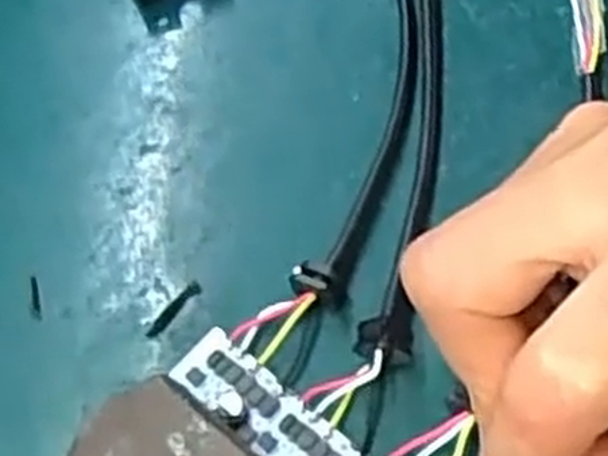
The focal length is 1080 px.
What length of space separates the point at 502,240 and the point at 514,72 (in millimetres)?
108

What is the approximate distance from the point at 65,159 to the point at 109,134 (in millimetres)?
14

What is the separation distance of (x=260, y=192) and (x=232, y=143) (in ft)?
0.063

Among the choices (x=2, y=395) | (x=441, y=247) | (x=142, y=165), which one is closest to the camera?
(x=441, y=247)

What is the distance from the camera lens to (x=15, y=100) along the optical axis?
1.057 ft

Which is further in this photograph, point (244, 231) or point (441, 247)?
point (244, 231)

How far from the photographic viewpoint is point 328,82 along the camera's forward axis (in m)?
0.313

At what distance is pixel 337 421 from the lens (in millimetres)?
258

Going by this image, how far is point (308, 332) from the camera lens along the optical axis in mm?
271

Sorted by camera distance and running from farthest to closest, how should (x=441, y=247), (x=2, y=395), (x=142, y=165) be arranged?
(x=142, y=165), (x=2, y=395), (x=441, y=247)

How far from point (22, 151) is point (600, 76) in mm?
166

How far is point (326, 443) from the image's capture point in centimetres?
25.5

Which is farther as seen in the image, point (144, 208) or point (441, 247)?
point (144, 208)

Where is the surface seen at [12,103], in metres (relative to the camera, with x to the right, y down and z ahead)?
(-0.087, -0.037, 0.322)

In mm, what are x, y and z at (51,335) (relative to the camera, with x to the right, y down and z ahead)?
(-64, 27, 280)

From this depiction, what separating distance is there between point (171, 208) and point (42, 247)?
1.42 inches

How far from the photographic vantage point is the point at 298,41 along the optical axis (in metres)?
0.325

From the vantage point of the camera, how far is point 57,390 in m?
0.271

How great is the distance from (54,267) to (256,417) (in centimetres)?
7.1

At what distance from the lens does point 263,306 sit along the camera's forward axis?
276 millimetres

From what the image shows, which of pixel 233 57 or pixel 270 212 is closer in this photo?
pixel 270 212

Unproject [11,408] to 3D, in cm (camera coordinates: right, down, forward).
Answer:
(-7.2, 4.4, 27.1)

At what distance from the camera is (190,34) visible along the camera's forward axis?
32.7cm
